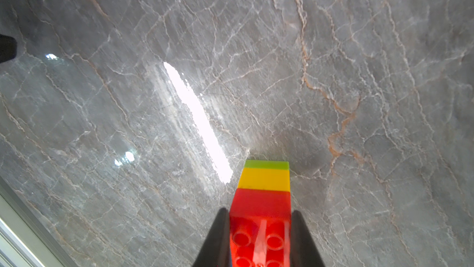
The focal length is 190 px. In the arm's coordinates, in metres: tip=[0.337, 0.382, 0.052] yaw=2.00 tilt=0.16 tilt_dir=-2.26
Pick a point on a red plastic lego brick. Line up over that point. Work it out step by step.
Red plastic lego brick: pixel (260, 211)
Going straight down, the gripper lands at: (259, 221)
Gap right in the picture ≈ 0.000 m
Gap up in the picture ≈ 0.005 m
Picture right, in the arm's axes = (cos(yaw), sin(yaw)) = (cos(2.00), sin(2.00)) = (-0.416, 0.909)
Picture up, in the arm's axes = (-sin(yaw), cos(yaw)) = (-0.909, -0.416)
Move = gap right * picture right + gap up * picture up = 0.000 * (-0.416, 0.909) + 0.005 * (-0.909, -0.416) = (-0.005, -0.002) m
Goal = tip + move = (0.337, 0.382) + (-0.005, -0.002) = (0.332, 0.380) m
Length of the move = sqrt((-0.005)^2 + (-0.002)^2) = 0.005 m
Lined up to begin with (within 0.02 m)? 0.005 < 0.02, so yes
